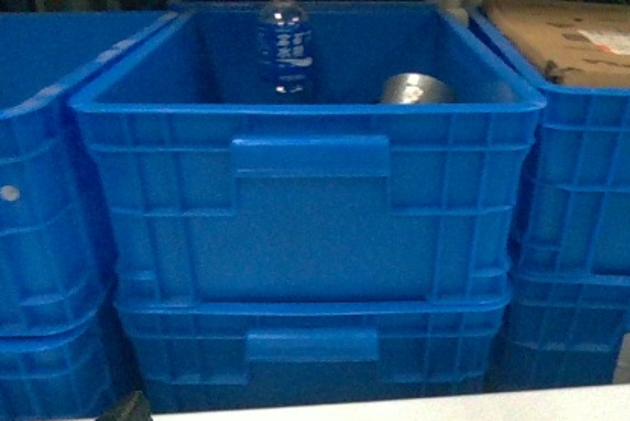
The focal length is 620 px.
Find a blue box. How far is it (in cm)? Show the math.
Position in the image: (337, 199)
Endpoints: (93, 156), (528, 151)
Size in pixels = sqrt((528 - 93)**2 + (156 - 151)**2) = 435 px
Actual size ~ 29.4 cm
Depth = focal length * actual size / size in pixels = 620 * 29.4 / 435 = 41.9 cm
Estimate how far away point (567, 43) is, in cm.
61.4
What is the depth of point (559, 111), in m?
0.45
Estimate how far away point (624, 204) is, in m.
0.49
